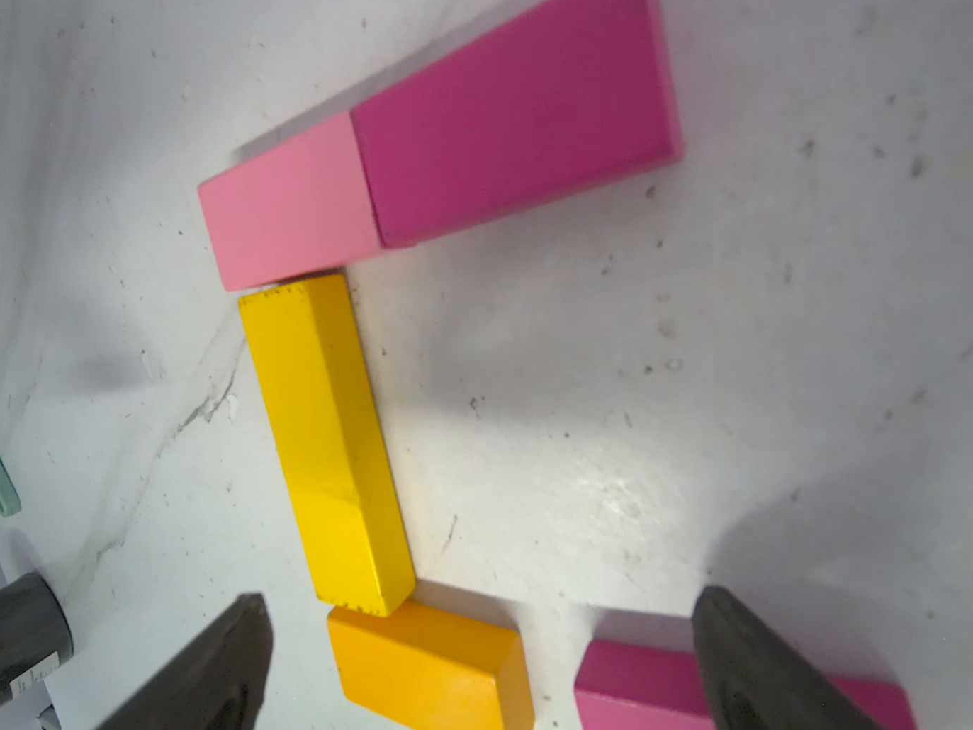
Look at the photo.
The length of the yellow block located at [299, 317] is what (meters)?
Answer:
0.089
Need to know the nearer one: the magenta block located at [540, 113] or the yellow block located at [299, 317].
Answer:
magenta block
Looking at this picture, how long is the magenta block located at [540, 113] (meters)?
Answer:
0.061
